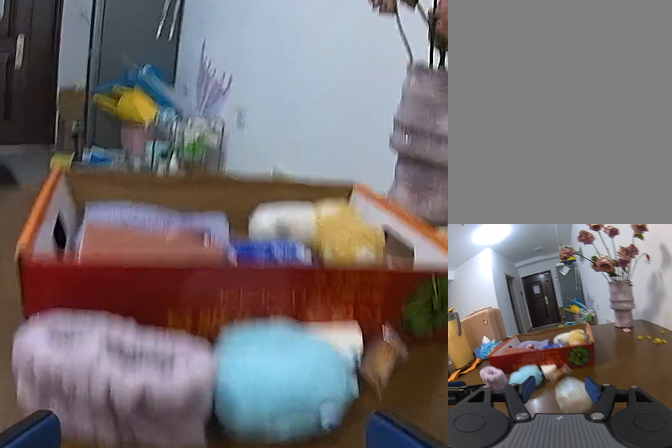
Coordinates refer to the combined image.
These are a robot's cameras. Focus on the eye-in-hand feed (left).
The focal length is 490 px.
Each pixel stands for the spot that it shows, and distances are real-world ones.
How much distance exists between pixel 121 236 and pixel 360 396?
7.48 inches

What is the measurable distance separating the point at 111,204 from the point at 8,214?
0.146 meters

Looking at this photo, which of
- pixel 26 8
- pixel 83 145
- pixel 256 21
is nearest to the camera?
pixel 256 21

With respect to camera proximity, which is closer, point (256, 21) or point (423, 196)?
point (423, 196)

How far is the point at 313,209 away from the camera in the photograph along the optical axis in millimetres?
480

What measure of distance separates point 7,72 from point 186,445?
185.98 inches

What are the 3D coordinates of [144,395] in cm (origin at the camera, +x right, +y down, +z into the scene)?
(-3.4, 7.2, 19.5)

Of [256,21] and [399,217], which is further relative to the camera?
[256,21]

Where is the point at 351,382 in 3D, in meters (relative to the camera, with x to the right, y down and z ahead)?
(0.072, 0.087, 0.255)

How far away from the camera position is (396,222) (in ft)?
1.497

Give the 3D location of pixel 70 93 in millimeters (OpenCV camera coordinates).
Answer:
(-1380, -1225, 4200)

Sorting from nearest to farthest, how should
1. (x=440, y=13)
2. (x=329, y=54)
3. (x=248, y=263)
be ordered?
1. (x=248, y=263)
2. (x=440, y=13)
3. (x=329, y=54)

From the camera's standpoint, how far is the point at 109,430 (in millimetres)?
208

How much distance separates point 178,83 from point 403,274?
9.301 ft

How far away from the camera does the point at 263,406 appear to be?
23.3 cm

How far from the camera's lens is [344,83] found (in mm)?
1321

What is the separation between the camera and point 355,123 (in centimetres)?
127.1

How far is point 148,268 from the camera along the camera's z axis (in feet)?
0.908

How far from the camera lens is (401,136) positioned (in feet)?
2.301

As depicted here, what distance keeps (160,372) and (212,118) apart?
222.9 centimetres

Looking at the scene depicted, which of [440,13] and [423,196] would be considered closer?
[440,13]

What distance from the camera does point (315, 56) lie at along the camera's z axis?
1466mm

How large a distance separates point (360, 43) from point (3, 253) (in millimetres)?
1133
